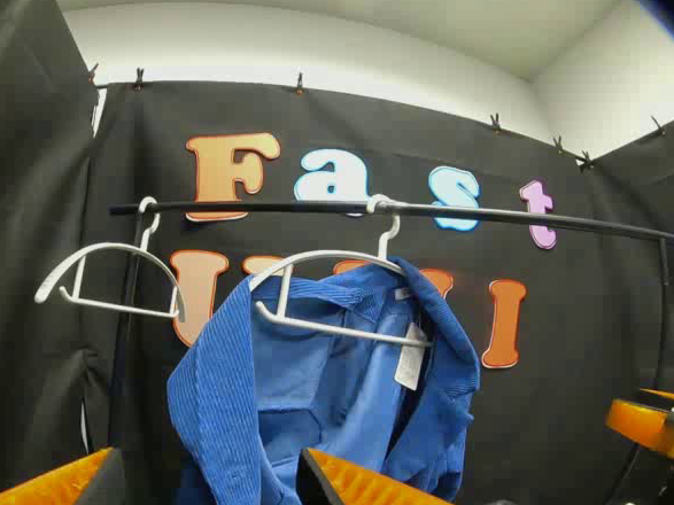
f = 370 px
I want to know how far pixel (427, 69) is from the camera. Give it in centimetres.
179.4
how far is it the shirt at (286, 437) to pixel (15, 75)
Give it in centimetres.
87.4
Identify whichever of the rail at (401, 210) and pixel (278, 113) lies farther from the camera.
pixel (278, 113)
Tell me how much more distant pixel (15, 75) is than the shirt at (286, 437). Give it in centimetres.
8.5
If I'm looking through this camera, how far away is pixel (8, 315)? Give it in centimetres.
49.1
